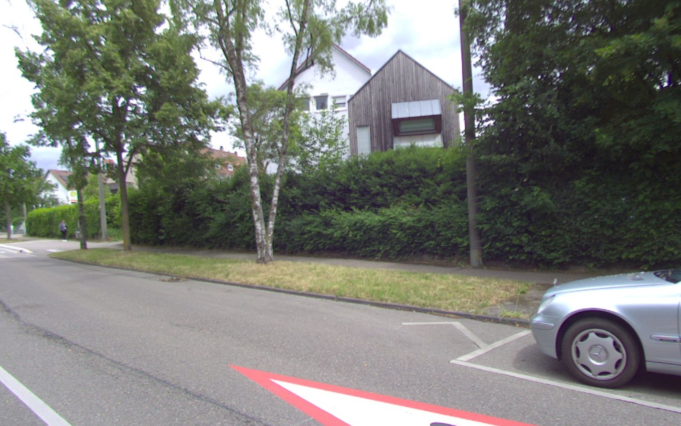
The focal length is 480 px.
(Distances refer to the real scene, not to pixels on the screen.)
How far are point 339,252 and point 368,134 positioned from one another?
10132mm

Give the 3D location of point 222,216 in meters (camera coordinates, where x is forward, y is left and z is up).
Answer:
(21.29, 5.21, -0.15)

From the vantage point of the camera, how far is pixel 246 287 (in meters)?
11.6

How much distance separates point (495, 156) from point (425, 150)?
4.63 meters

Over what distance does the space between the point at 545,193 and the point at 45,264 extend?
2047 centimetres

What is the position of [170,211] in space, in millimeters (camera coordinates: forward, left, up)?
(25544, 8940, 70)

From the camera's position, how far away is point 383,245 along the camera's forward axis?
1474cm

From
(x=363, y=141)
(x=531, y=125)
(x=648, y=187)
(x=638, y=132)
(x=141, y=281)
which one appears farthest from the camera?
(x=363, y=141)

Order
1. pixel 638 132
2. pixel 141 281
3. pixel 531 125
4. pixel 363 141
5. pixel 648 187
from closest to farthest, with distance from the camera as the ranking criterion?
pixel 638 132
pixel 648 187
pixel 531 125
pixel 141 281
pixel 363 141

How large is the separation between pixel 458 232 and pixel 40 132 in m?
18.6

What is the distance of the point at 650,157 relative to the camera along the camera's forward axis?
9.29 m

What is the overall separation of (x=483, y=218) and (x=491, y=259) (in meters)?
1.12

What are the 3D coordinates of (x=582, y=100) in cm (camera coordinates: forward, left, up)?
(973, -503, 226)

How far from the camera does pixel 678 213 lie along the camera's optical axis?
9.21 meters

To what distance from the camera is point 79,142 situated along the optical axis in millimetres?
22691

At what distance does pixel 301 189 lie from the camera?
18.6 metres

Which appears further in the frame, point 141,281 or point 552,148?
point 141,281

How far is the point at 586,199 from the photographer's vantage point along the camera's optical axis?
1015 cm

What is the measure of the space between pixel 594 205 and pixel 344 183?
8163 mm

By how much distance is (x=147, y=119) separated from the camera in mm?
21501

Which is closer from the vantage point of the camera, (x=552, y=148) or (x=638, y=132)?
(x=638, y=132)

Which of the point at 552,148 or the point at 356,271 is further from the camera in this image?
the point at 356,271

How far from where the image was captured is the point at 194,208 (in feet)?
78.1
